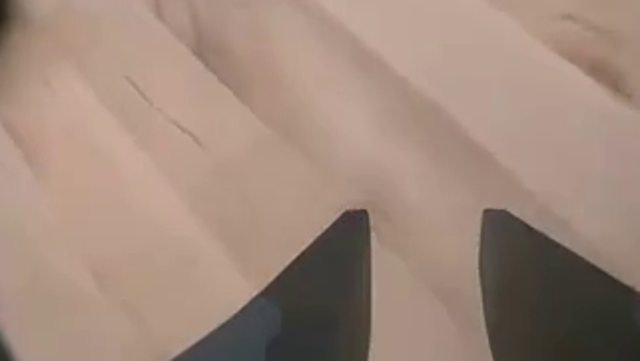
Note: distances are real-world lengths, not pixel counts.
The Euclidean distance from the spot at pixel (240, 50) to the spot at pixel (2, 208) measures 13.8 centimetres.
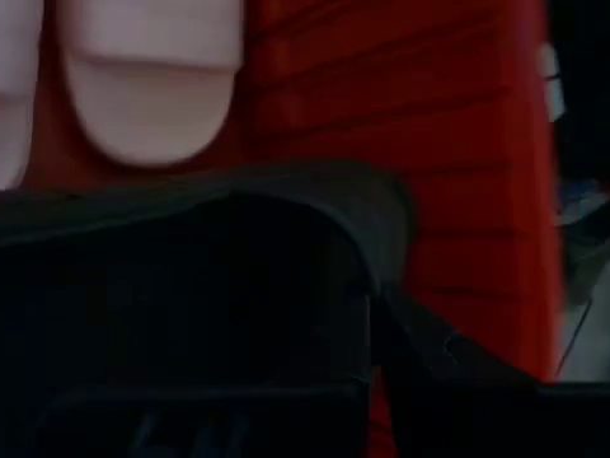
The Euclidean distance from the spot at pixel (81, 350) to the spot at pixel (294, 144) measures 16.6 centimetres.
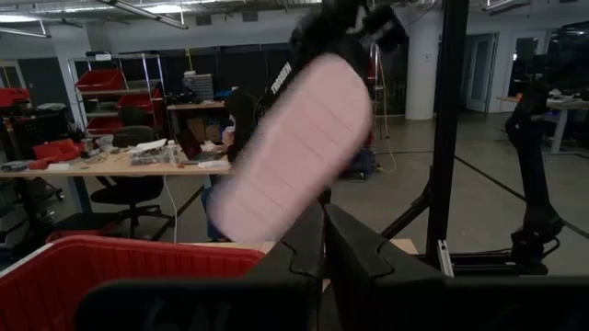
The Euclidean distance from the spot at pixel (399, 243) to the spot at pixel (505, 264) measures 28.1 centimetres.
